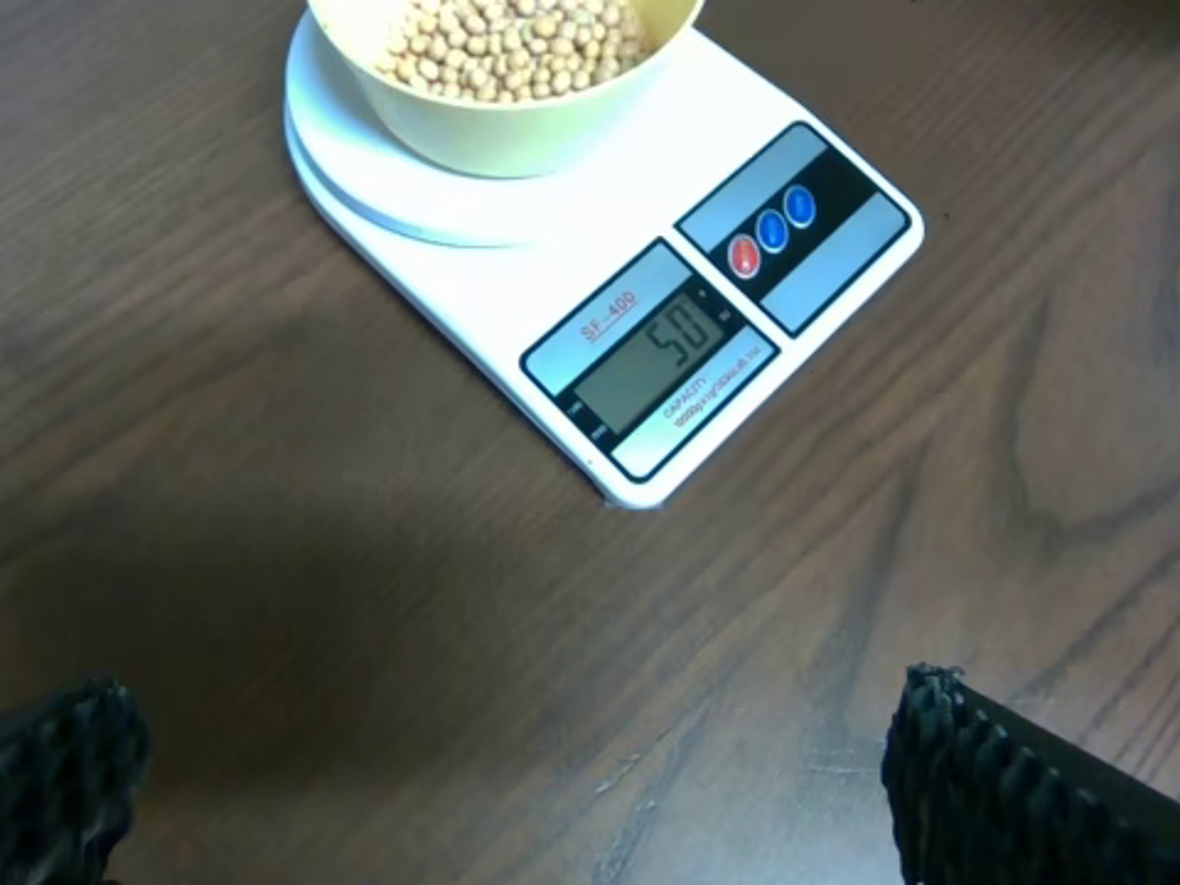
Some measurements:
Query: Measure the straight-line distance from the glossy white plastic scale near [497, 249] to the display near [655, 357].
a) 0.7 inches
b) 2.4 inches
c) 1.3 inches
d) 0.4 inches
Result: b
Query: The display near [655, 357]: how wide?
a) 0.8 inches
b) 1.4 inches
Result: a
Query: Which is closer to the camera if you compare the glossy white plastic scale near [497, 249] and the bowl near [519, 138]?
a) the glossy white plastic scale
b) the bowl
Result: b
